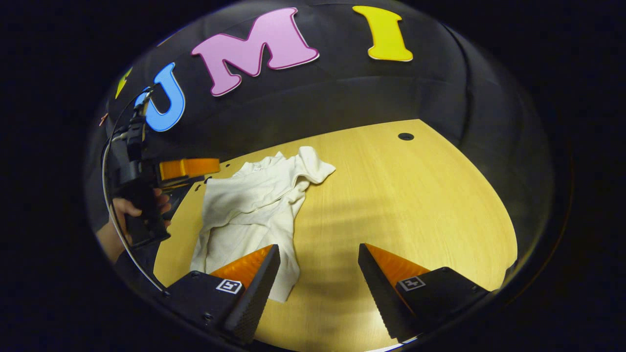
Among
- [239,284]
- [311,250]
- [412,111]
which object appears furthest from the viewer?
[412,111]

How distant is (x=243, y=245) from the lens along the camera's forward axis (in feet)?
0.981

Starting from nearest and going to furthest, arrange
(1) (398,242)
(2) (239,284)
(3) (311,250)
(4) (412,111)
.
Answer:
(2) (239,284) < (1) (398,242) < (3) (311,250) < (4) (412,111)

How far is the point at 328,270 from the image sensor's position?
224 millimetres

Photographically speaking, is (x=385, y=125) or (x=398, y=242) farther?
(x=385, y=125)

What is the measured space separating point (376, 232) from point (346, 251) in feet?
0.212

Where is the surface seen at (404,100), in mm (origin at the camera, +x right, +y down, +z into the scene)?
(346, -346, 456)

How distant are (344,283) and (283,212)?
0.661ft

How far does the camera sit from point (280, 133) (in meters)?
0.602

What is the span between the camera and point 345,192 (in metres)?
0.350

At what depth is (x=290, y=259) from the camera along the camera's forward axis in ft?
0.794

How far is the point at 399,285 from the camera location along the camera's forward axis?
0.062 m

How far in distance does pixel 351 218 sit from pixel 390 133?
38.4 centimetres

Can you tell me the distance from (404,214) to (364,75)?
1.586 feet

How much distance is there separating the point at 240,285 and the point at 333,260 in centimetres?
20.5

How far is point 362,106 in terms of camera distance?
49.8cm

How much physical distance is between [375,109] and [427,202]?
433mm

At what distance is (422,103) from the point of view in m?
0.451

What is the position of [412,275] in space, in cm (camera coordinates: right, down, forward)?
(6.7, 7.3, 7.3)

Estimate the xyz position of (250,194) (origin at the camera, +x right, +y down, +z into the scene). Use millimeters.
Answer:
(-183, 47, 424)

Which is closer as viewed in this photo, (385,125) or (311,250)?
(311,250)

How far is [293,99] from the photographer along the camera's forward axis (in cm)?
47.0

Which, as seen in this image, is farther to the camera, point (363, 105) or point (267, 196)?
point (363, 105)
